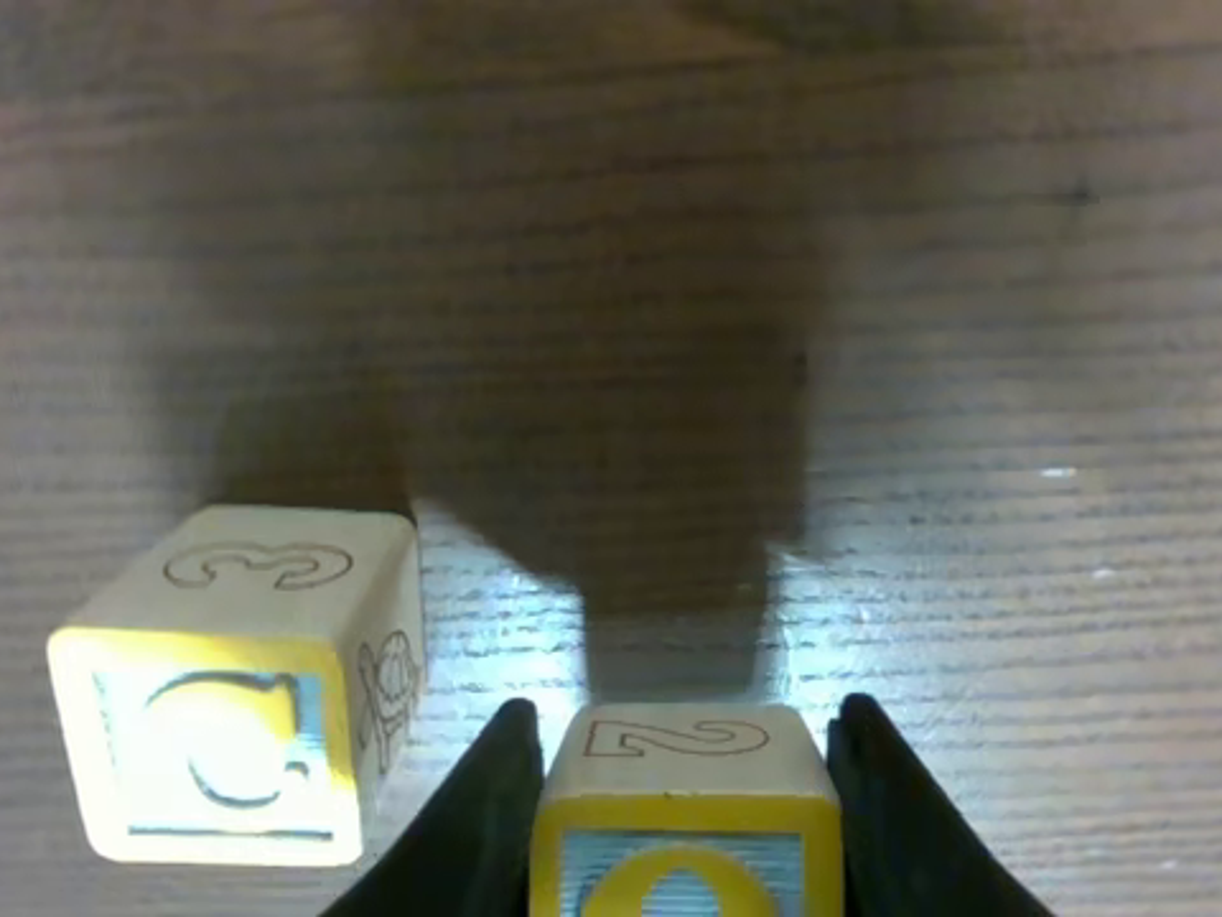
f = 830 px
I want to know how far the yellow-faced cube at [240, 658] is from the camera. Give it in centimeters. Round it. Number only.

8

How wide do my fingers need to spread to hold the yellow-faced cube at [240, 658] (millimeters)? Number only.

40

